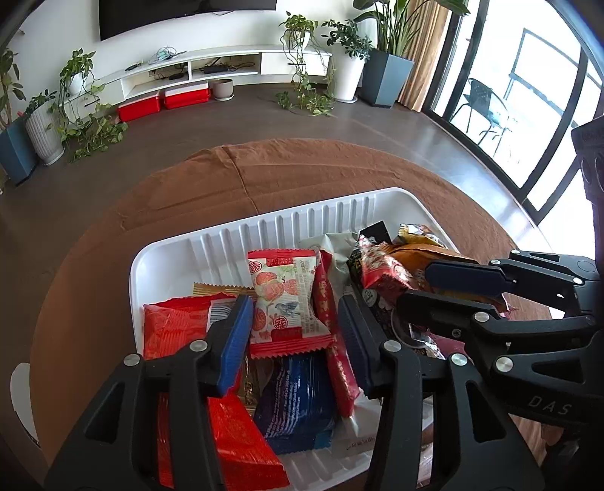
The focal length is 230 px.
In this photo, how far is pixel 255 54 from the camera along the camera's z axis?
1.348 metres

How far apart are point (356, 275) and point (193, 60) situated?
176.9 cm

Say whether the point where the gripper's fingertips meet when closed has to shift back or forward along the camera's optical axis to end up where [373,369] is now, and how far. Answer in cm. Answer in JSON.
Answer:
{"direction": "back", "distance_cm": 6.5}

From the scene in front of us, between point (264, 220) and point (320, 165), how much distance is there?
141 mm

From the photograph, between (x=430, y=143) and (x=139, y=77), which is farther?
(x=430, y=143)

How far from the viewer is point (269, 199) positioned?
0.248 meters

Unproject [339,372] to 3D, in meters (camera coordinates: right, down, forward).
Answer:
(0.027, 0.077, 0.120)

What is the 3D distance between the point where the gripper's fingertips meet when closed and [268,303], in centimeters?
1.5

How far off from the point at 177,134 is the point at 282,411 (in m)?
1.529

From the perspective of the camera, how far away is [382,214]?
247 millimetres

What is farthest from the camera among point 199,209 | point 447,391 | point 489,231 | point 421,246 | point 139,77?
point 139,77

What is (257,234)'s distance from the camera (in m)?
0.198

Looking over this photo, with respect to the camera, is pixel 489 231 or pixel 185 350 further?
pixel 489 231

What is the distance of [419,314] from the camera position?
0.375 ft

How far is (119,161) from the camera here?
1035mm

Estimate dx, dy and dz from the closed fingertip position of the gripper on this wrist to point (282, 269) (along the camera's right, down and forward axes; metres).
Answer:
(-0.007, -0.018, 0.017)

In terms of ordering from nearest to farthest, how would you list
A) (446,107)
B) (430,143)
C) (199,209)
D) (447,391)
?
(447,391) < (199,209) < (430,143) < (446,107)

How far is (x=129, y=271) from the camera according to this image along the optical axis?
180 millimetres

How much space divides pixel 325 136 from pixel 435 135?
136.4 centimetres

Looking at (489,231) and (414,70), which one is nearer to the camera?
(489,231)

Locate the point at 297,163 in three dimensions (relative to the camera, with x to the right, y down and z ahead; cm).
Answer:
(0.6, -10.2, 28.9)

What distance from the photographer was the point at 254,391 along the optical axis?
5.00 inches

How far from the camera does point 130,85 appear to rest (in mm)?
1124

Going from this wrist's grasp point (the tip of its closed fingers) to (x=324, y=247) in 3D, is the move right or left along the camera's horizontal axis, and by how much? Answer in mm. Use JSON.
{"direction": "right", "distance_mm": 23}

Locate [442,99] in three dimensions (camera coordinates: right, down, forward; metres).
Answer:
(1.792, -1.709, 1.961)

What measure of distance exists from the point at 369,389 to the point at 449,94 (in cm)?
310.9

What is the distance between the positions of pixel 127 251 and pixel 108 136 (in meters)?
1.632
